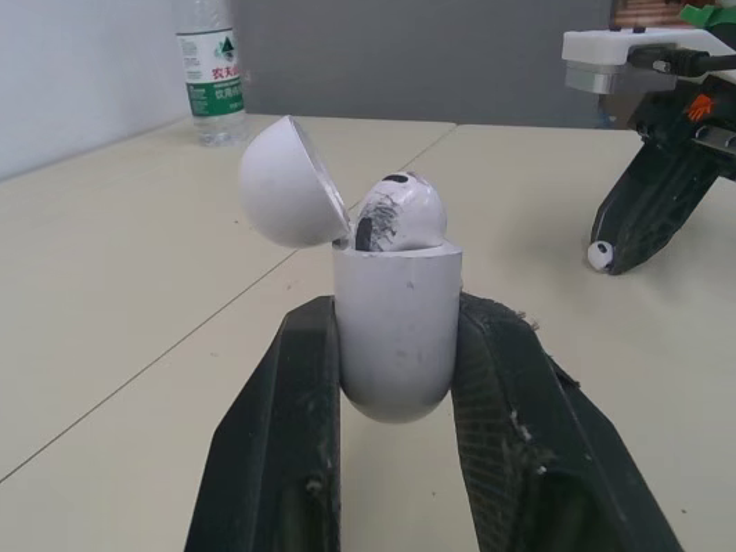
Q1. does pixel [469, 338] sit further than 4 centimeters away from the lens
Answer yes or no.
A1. Yes.

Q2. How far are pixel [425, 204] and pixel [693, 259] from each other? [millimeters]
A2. Approximately 290 millimeters.

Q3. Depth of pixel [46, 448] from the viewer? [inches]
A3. Approximately 8.9 inches.

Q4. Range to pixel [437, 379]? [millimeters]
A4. Approximately 83 millimeters.

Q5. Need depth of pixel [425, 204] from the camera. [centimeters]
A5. Approximately 8.2 centimeters.

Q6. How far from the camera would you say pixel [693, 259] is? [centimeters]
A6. Approximately 31.2 centimeters.

